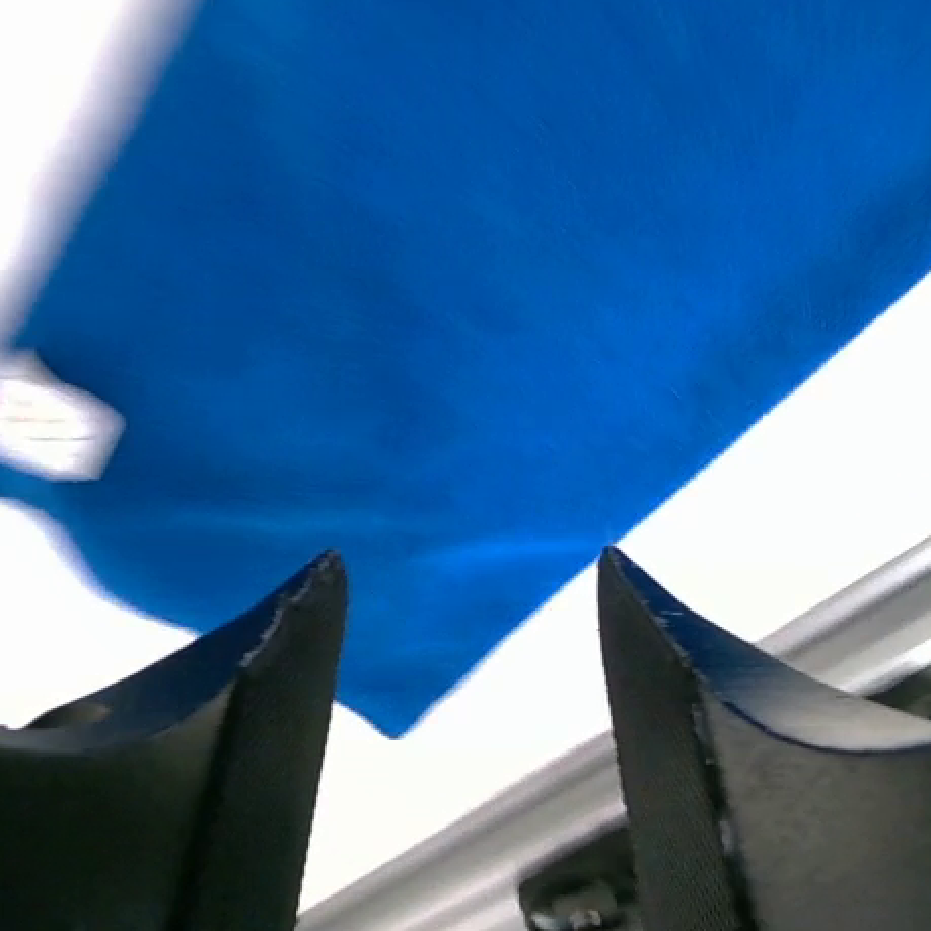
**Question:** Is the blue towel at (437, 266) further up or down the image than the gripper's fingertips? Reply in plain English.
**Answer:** In the image, the blue towel at (437, 266) appears further up.

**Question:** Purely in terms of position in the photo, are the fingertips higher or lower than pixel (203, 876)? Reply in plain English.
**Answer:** In the photo, the fingertips appear higher than pixel (203, 876).

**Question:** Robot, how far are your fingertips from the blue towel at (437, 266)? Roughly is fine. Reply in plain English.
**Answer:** Around 61 millimeters to the blue towel.

